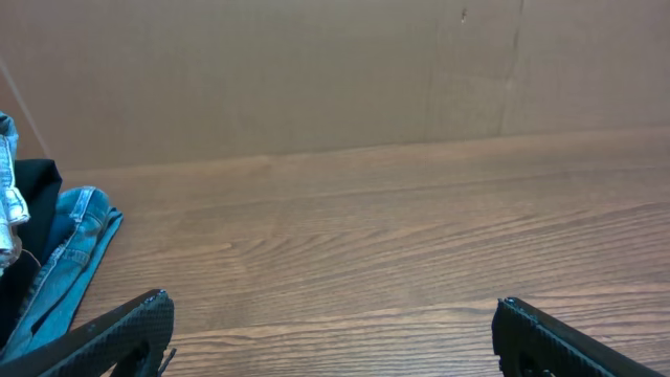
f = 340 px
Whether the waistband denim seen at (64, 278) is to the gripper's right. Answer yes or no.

No.

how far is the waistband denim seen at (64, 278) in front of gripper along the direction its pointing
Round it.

Something like 0.18 m.

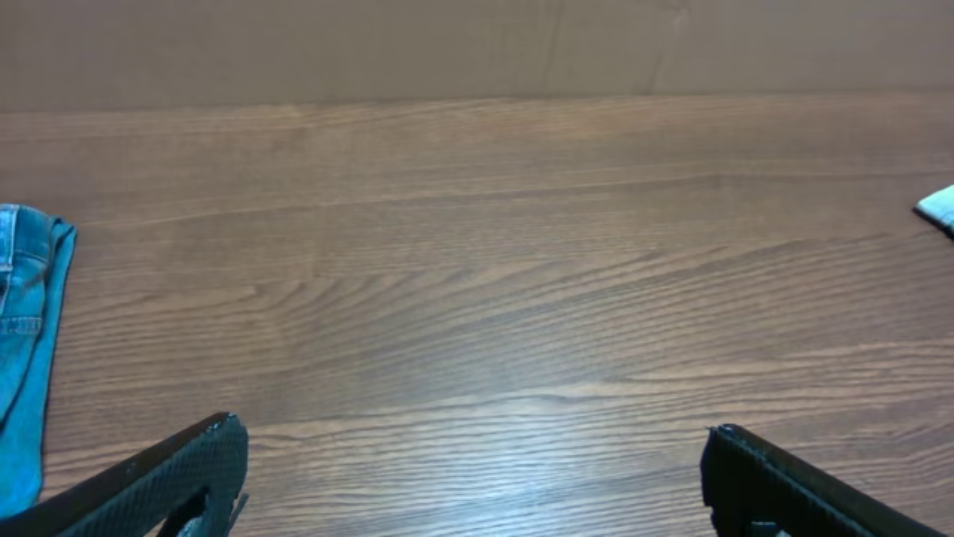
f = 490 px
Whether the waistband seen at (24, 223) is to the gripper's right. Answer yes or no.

No.

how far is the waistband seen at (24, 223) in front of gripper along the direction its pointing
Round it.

Something like 0.26 m.

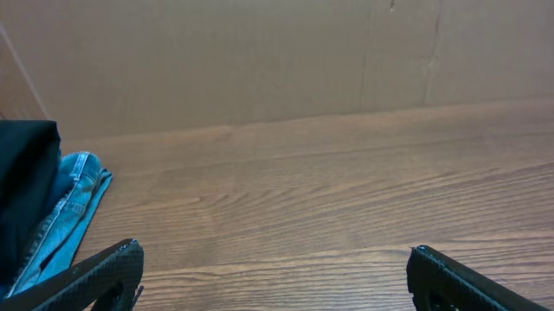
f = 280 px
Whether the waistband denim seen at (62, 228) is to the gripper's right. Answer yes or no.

No.

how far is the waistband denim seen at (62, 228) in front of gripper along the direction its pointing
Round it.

Something like 0.18 m.

